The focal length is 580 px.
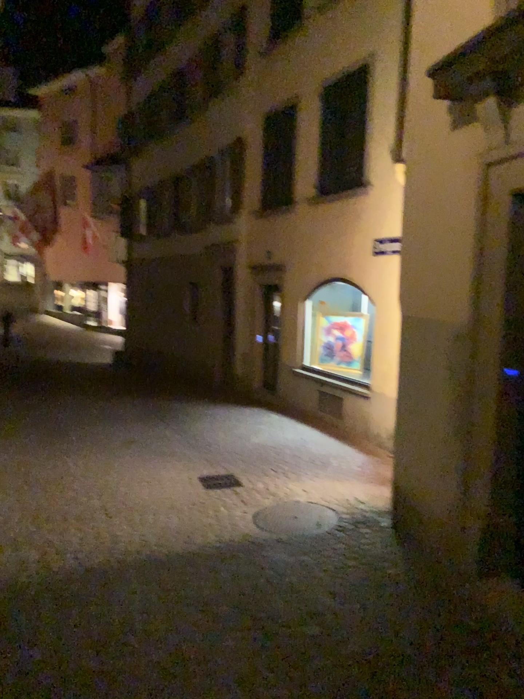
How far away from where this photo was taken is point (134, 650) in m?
2.83

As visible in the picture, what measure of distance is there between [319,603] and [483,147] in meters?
2.83

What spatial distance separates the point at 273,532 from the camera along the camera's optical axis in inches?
174

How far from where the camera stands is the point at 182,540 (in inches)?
166

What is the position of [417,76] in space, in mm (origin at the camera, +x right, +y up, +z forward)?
(1156, 1956, 4273)

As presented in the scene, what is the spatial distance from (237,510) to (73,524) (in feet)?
4.28

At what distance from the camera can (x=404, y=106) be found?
14.8ft

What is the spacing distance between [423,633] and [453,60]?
3200 mm

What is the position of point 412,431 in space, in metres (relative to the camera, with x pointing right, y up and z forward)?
(1.12, -0.66, 4.28)

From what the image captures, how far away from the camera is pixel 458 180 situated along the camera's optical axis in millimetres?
3717

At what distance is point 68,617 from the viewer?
313cm

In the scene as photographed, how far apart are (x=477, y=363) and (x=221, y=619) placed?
209 centimetres

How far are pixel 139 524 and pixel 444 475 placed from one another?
232 centimetres

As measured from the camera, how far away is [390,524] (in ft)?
14.9

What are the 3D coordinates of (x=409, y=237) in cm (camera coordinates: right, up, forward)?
(111, 78, 435)

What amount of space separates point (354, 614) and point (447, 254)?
230cm

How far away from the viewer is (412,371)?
430 centimetres

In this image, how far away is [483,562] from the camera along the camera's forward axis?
138 inches
